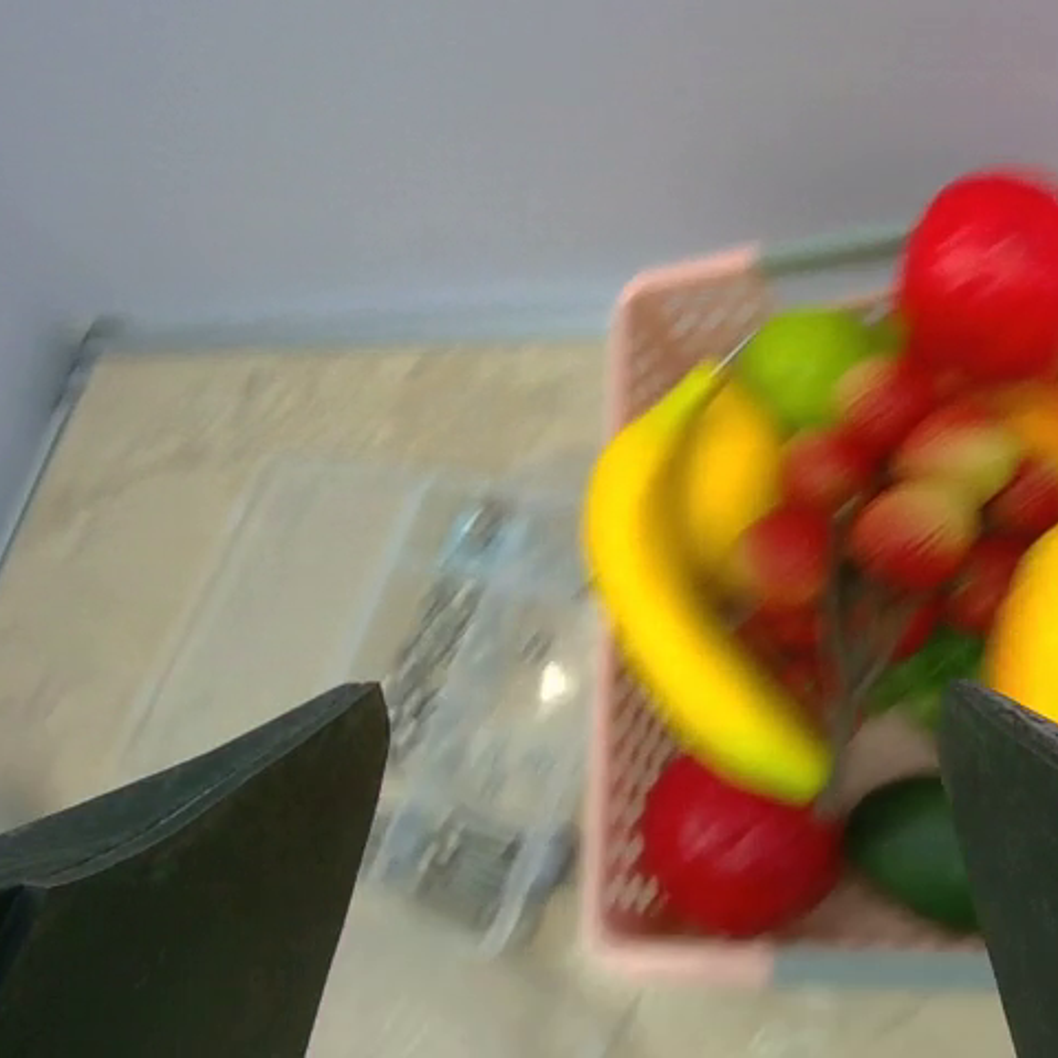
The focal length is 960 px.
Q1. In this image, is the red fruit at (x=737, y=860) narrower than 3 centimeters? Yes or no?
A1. no

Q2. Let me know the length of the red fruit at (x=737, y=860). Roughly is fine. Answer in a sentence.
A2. Along its longest axis, the red fruit at (x=737, y=860) measures 7 centimeters.

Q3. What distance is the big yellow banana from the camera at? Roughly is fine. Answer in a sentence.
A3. The big yellow banana appears at a camera distance of 32 centimeters.

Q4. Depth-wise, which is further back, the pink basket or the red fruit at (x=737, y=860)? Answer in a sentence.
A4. Of the two, the pink basket and the red fruit at (x=737, y=860), the farther is the pink basket.

